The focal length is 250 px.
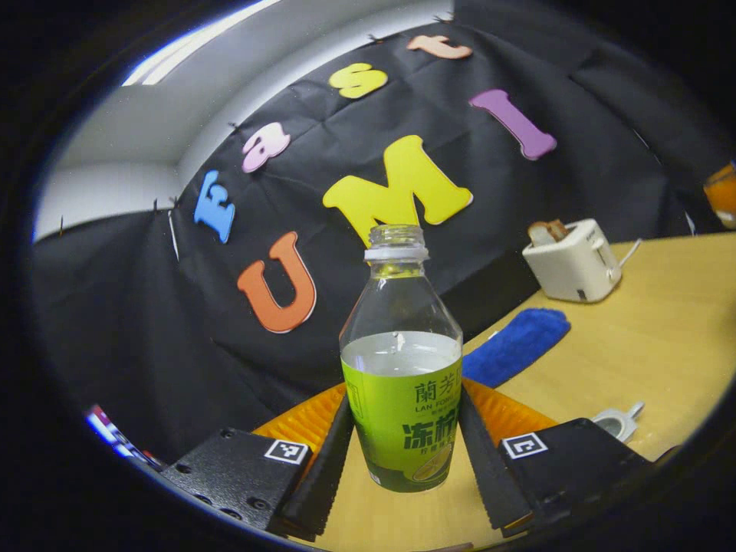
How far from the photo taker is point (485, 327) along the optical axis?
565 millimetres

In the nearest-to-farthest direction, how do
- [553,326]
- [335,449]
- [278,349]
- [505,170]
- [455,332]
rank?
[335,449] < [455,332] < [553,326] < [505,170] < [278,349]

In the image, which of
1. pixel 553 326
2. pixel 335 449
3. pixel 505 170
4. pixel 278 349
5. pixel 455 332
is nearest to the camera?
pixel 335 449

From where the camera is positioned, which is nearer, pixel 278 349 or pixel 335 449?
pixel 335 449

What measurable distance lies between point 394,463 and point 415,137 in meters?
0.74

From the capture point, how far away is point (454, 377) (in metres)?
0.09

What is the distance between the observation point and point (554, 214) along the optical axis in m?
0.48

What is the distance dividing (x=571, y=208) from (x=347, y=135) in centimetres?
68.3

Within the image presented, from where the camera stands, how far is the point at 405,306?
0.10 metres

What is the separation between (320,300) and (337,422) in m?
0.59

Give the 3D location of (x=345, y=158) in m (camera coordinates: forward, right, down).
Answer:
(0.623, -0.075, -0.382)

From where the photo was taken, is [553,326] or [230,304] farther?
[230,304]

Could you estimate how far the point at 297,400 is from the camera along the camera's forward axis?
0.72m

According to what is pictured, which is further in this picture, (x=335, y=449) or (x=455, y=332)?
(x=455, y=332)

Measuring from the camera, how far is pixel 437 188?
1.840 feet

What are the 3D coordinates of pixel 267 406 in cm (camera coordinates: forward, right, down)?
(70.6, -38.0, 52.5)

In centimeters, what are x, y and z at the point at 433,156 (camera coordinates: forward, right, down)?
(55.9, 16.4, -36.7)

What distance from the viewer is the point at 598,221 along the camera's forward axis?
40.1 cm

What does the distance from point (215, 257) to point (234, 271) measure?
0.13 metres

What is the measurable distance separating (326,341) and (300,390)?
0.26m

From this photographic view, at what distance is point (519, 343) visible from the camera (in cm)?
39.9

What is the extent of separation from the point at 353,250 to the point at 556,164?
0.62 m

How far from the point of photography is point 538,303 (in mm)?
510
